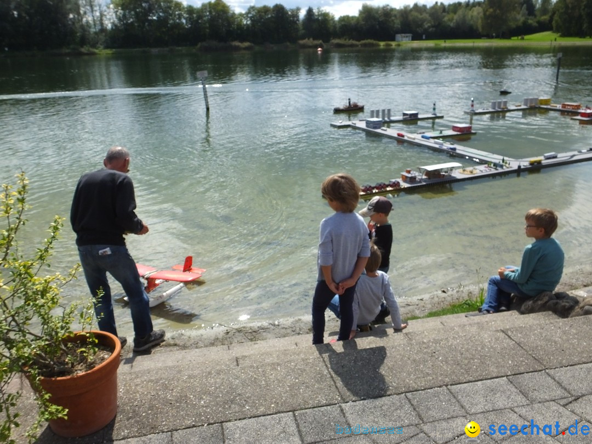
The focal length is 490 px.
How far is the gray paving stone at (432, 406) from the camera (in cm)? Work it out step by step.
Edges: (406, 394), (465, 413)
Real size: about 39.7 cm
Size in the image = sqrt((465 - 406)^2 + (413 - 394)^2) = 62 px
Depth = focal length * real size / size in the image = 490 * 39.7 / 62 = 313.8 cm
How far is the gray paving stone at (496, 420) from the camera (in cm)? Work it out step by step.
Edges: (466, 417), (525, 422)
Real size: about 36.0 cm
Size in the image = sqrt((525 - 466)^2 + (422 - 417)^2) = 59 px
Depth = focal length * real size / size in the image = 490 * 36.0 / 59 = 299.0 cm
